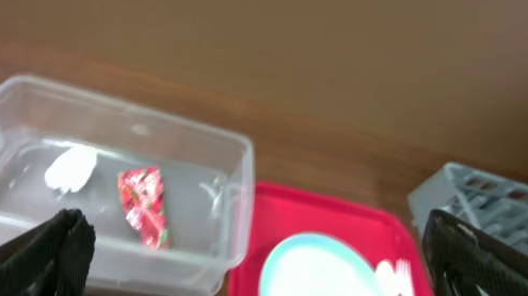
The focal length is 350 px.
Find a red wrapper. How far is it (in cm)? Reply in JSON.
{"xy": [141, 182], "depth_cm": 47.2}
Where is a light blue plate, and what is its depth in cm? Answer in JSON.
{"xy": [304, 241], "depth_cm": 48.7}
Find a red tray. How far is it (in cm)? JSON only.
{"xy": [292, 211], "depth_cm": 53.8}
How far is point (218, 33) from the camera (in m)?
0.611
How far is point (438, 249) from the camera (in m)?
0.087
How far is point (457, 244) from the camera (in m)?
0.079
